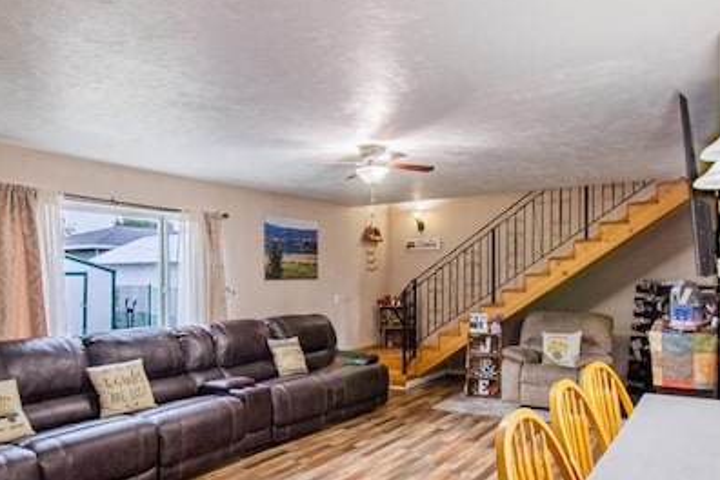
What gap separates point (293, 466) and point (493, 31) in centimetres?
322

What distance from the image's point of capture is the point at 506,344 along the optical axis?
7.66 metres

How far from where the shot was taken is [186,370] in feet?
14.9

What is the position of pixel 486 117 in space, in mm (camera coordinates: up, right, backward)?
(762, 793, -3542)

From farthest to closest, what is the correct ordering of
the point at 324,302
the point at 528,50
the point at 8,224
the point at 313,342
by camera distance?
1. the point at 324,302
2. the point at 313,342
3. the point at 8,224
4. the point at 528,50

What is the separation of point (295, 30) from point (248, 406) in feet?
9.82

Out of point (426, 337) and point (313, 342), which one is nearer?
point (313, 342)

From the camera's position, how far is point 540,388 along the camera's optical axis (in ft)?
19.4

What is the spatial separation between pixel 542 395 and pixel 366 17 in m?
4.94

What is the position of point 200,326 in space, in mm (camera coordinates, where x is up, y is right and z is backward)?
(-812, -1483, -4929)

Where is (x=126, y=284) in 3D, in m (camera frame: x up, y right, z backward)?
(-0.44, -2.27, -5.15)

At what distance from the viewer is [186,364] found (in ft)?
14.9

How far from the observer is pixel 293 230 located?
6.89 metres

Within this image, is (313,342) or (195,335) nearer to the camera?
(195,335)

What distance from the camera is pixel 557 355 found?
6142 millimetres

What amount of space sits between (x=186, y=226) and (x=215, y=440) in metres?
2.37

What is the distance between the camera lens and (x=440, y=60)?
8.60 feet

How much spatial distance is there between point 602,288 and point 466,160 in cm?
358

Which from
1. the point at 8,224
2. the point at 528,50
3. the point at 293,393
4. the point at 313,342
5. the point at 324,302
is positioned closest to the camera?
the point at 528,50

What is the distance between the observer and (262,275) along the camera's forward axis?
6.38m

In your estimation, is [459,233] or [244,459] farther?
[459,233]

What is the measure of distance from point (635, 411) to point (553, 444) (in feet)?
2.25

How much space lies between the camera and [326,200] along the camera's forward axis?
7205 millimetres
